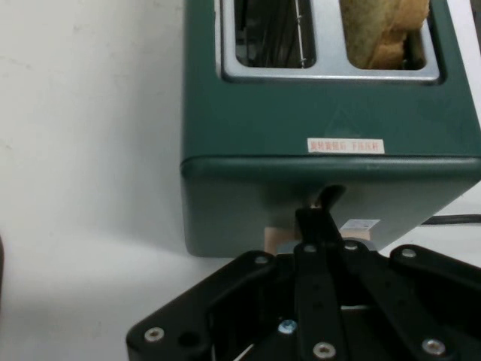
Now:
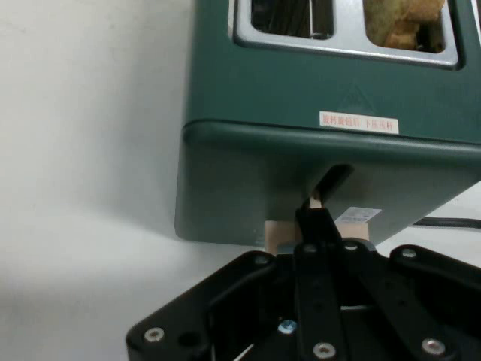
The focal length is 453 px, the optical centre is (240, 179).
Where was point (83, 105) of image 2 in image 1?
[90, 134]
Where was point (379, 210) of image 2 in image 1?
[378, 220]
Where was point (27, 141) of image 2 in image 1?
[40, 173]
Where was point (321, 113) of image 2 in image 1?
[309, 140]
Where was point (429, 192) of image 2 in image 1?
[423, 202]
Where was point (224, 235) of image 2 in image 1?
[233, 251]
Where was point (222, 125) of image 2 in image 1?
[217, 159]
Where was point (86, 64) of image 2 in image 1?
[90, 93]
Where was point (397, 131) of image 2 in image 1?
[382, 151]
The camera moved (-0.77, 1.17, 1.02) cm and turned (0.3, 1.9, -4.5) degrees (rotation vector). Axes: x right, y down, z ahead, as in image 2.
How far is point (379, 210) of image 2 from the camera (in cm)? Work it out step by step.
Same point in image 1: (378, 220)
Lens distortion: small
Corrected for the turn = (378, 220) rotated by (-0.3, -1.9, 4.5) degrees = (358, 232)
Disparity in y = 232 - 210 = 22 px
Pixels from centre = 232 - 179 = 53 px
Depth = (focal length * move down - pixels from centre * move ahead) / disparity = (453 * 1.17 - 53 * 1.02) / 22 = (530.01 - 54.06) / 22 = 475.95 / 22 = 21.6 cm
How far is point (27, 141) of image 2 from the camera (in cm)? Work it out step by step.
Same point in image 1: (40, 173)
Lens distortion: small
Corrected for the turn = (40, 173) rotated by (-0.3, -1.9, 4.5) degrees = (23, 159)
Disparity in y = 159 - 141 = 18 px
Pixels from centre = 159 - 179 = -20 px
Depth = (focal length * move down - pixels from centre * move ahead) / disparity = (453 * 1.17 - (-20) * 1.02) / 18 = (530.01 - (-20.4)) / 18 = 550.41 / 18 = 30.6 cm
